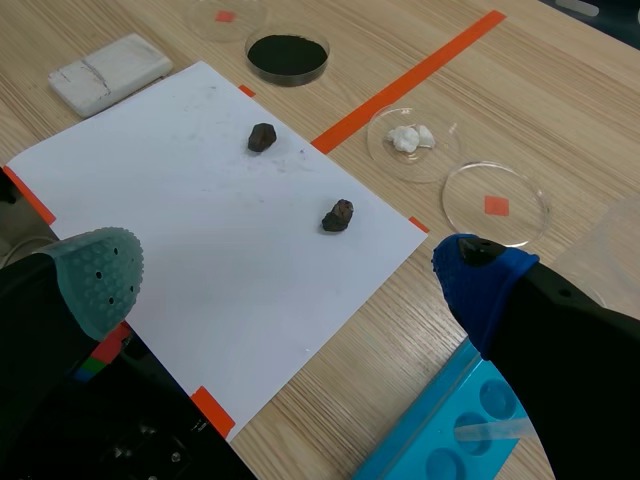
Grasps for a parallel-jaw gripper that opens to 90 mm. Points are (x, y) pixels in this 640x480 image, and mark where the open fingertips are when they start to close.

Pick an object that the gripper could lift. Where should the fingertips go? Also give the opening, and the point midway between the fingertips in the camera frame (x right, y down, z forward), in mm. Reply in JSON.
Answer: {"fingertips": [[243, 131], [282, 150]], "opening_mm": 42, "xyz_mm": [-58, -89, 359]}

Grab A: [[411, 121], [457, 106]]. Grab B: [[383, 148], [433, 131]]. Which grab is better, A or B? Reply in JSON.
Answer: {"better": "B", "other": "misses"}

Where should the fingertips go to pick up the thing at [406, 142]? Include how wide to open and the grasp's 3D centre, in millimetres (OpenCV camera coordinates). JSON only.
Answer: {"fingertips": [[396, 123], [424, 160]], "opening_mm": 50, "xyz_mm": [79, -91, 368]}

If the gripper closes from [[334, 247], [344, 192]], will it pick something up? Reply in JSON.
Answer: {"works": true}

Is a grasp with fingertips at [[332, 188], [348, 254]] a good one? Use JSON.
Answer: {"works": true}

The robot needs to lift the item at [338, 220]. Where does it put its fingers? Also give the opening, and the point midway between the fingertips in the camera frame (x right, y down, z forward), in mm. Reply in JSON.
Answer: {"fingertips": [[312, 215], [364, 223]], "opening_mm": 43, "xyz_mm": [10, -15, 322]}

